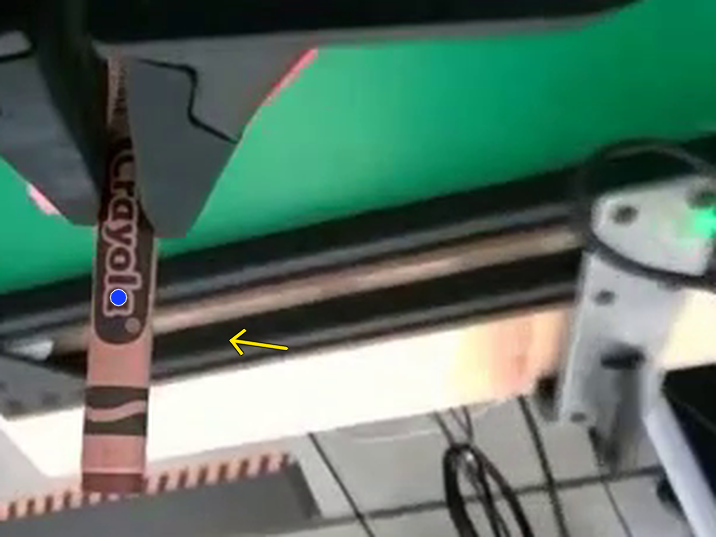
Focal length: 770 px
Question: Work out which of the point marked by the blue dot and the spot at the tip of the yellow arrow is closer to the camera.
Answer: The point marked by the blue dot.

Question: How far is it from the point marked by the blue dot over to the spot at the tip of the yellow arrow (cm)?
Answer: 28.4 cm.

